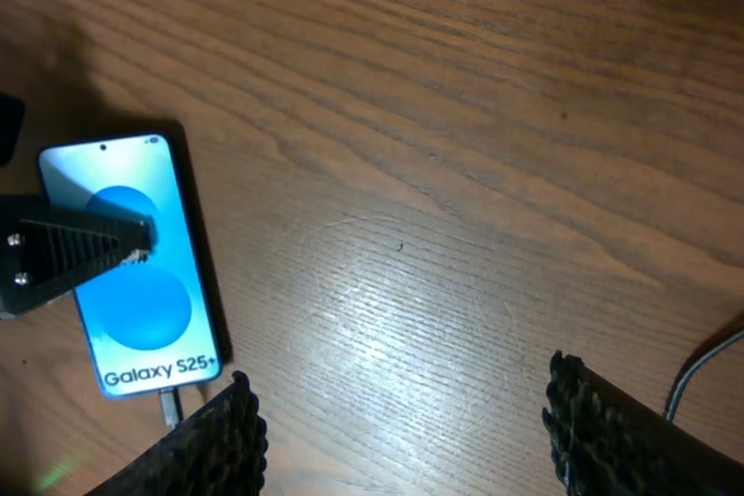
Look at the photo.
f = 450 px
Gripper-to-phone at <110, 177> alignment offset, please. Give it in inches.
Left: 6.5 inches, then up: 0.0 inches

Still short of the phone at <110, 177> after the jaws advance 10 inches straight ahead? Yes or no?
No

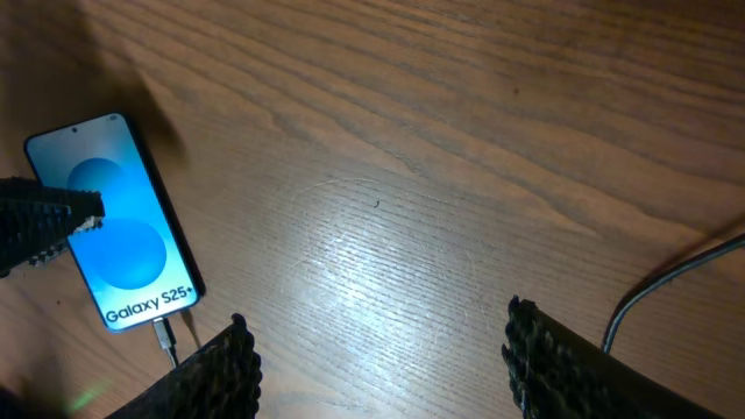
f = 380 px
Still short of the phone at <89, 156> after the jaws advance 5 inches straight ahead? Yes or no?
Yes

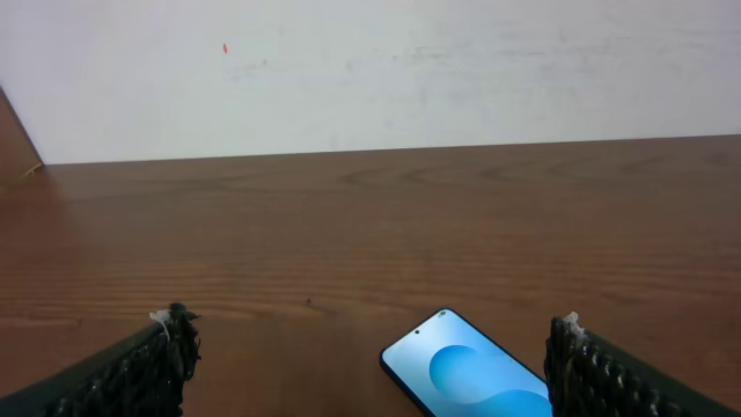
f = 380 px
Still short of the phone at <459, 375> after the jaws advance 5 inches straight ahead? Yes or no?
No

